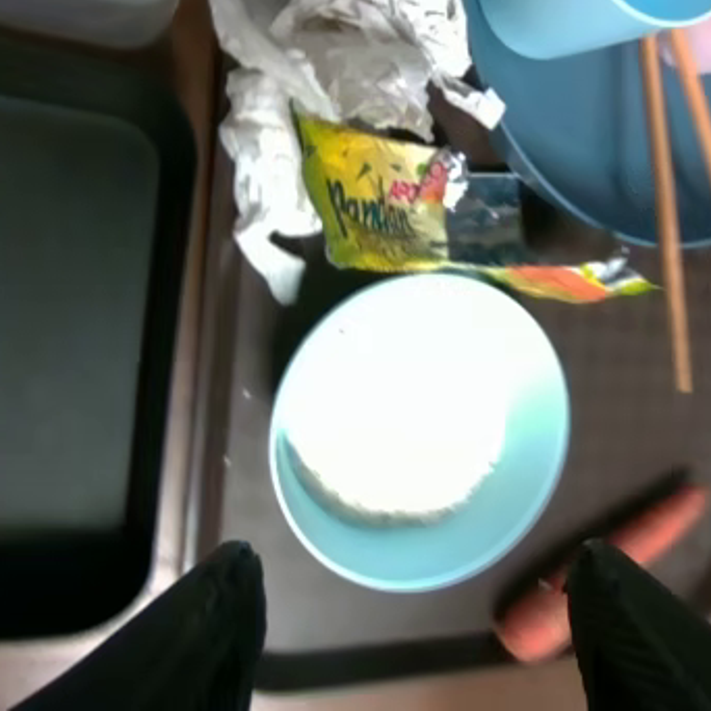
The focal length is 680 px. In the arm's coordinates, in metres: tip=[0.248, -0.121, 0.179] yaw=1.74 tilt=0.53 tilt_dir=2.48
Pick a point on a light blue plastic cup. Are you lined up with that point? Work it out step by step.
Light blue plastic cup: at (560, 7)
Going straight down, the gripper lands at: (218, 375)
Error right in the image ≈ 0.110 m
Error up in the image ≈ 0.134 m
Image right, in the arm's axes = (cos(yaw), sin(yaw)) = (cos(1.74), sin(1.74)) = (-0.168, 0.986)
Image up, in the arm's axes = (-sin(yaw), cos(yaw)) = (-0.986, -0.168)
Move = error right * image right + error up * image up = 0.110 * (-0.168, 0.986) + 0.134 * (-0.986, -0.168) = (-0.151, 0.086) m
Target = tip + move = (0.248, -0.121) + (-0.151, 0.086) = (0.097, -0.035) m
Length of the move = sqrt((-0.151)^2 + 0.086^2) = 0.174 m
Lined up (within 0.02 m)? 0.174 >= 0.02, so no
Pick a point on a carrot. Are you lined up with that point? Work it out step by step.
Carrot: at (533, 628)
Going straight down, the gripper lands at: (218, 375)
Error right in the image ≈ 0.136 m
Error up in the image ≈ -0.123 m
Image right, in the arm's axes = (cos(yaw), sin(yaw)) = (cos(1.74), sin(1.74)) = (-0.168, 0.986)
Image up, in the arm's axes = (-sin(yaw), cos(yaw)) = (-0.986, -0.168)
Move = error right * image right + error up * image up = 0.136 * (-0.168, 0.986) + (-0.123) * (-0.986, -0.168) = (0.098, 0.155) m
Target = tip + move = (0.248, -0.121) + (0.098, 0.155) = (0.346, 0.034) m
Length of the move = sqrt(0.098^2 + 0.155^2) = 0.183 m
Lined up (within 0.02 m)? 0.183 >= 0.02, so no
